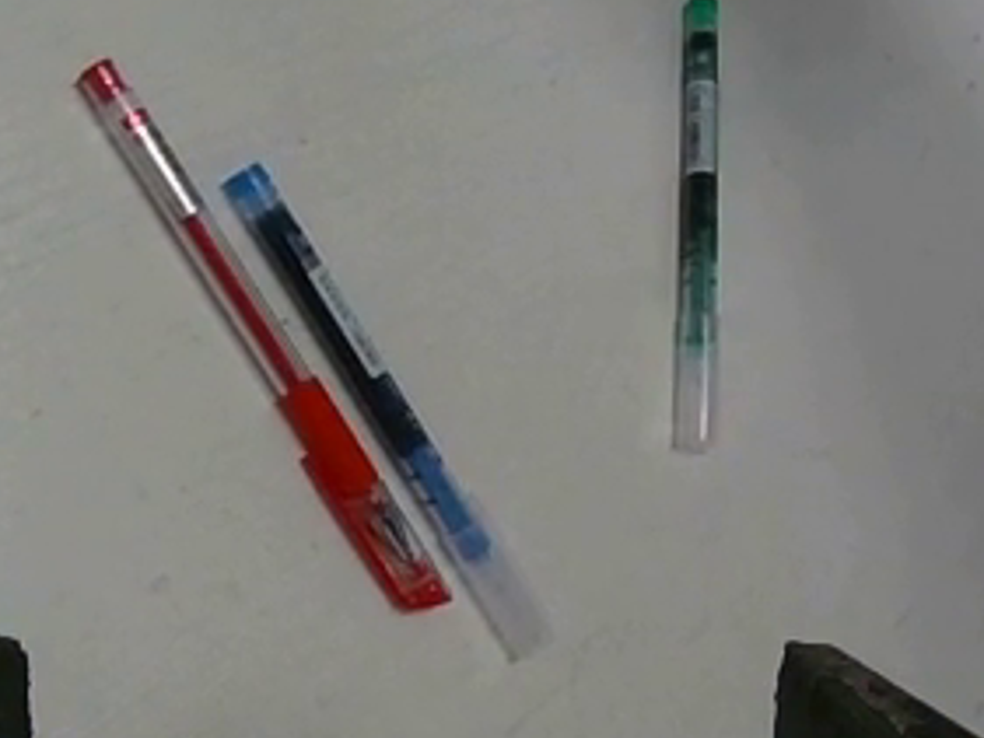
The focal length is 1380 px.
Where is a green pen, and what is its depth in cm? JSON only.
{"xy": [698, 50], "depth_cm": 42.0}
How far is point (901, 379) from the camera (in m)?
0.478
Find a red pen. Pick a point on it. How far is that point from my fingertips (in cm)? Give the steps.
Where the fingertips would meet: at (393, 671), depth ≈ 14.9 cm
Red pen: at (341, 470), depth ≈ 32.9 cm
Forward = object depth − fingertip depth = 32.9 − 14.9 = 18.0 cm
Right of the fingertips ≈ -1.9 cm
Down from the fingertips ≈ -2.8 cm
Straight-line distance = √(forward² + right² + down²) = √(18.0² + (-1.9)² + (-2.8)²) = 18.3 cm
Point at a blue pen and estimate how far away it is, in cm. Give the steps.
Pixel: (495, 589)
Edges: (241, 170), (532, 648)
Size in the image = √((532 − 241)² + (648 − 170)²) = 560 px
Real size ≈ 14.2 cm
Distance = focal length × real size ÷ size in the image = 1380 × 14.2 ÷ 560 = 35.0 cm
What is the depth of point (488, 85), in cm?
37.6
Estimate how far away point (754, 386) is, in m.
0.431
